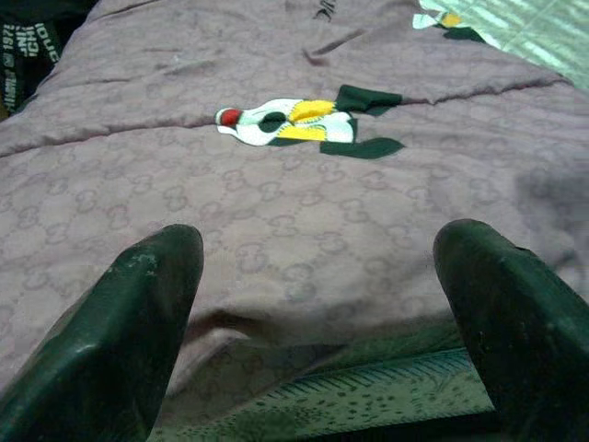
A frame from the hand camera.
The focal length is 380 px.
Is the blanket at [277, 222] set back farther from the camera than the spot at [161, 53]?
No.

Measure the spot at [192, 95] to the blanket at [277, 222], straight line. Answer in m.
I'd say 0.199 meters.

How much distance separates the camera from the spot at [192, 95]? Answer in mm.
I'd say 327 millimeters.

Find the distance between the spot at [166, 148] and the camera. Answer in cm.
The spot at [166, 148] sits about 25.2 centimeters away.

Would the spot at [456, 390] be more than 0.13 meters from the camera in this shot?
Yes.

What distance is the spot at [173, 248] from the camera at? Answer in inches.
Estimated at 3.2 inches.

